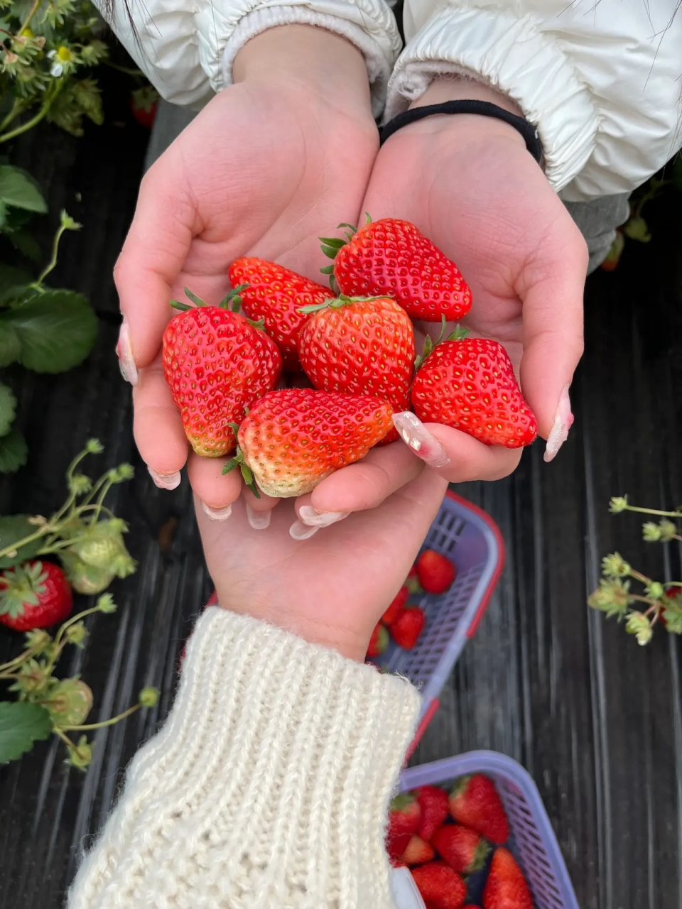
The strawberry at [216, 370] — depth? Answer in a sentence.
The strawberry at [216, 370] sits about 33.4 centimeters away.
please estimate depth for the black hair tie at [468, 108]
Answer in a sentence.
I'd estimate 38.8 centimeters.
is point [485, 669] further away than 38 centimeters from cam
yes
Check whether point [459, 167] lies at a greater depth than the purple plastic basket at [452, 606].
no
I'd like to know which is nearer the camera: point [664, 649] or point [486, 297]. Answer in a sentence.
The closer one is point [486, 297].
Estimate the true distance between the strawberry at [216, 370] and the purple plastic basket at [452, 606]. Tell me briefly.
Somewhere around 22.5 centimeters.
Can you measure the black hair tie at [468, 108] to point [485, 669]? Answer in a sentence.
The distance is about 27.5 centimeters.
